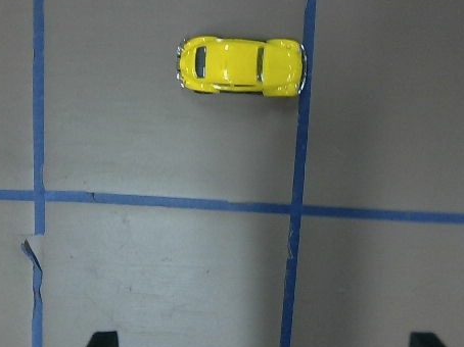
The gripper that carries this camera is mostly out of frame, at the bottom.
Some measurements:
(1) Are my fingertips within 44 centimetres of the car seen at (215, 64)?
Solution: yes
